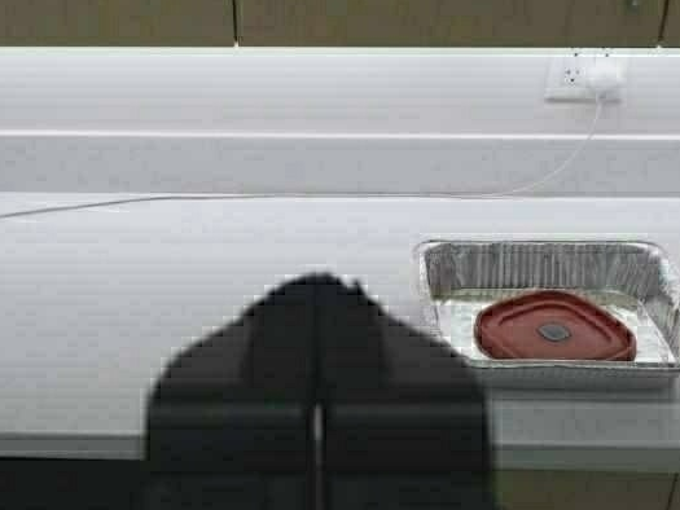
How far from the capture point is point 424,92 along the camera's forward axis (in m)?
1.28

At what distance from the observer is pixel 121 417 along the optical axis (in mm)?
867

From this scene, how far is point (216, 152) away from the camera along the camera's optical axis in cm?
131.3

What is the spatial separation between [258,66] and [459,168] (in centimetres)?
33.7

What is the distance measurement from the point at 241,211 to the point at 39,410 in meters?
0.50

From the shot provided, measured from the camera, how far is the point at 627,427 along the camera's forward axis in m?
0.84

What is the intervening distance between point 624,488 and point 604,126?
0.62 metres

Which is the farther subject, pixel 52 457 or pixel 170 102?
pixel 170 102

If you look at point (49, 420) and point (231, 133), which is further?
point (231, 133)

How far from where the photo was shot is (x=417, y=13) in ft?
2.92

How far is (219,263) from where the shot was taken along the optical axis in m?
1.15

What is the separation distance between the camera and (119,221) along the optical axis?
1.26 m

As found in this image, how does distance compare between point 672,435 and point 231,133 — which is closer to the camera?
point 672,435

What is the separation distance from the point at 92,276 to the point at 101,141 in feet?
0.93

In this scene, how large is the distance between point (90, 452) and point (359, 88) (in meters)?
0.68

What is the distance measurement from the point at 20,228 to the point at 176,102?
296mm

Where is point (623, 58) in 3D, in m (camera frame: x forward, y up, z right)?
(1.238, 0.280, 0.404)

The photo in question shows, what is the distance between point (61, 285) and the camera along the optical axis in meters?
1.10

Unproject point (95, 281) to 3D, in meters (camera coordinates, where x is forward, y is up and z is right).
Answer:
(1.111, -0.034, -0.318)

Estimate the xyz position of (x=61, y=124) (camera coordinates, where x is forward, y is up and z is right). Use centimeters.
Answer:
(132.8, 20.2, -43.1)

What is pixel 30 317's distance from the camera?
1.03m
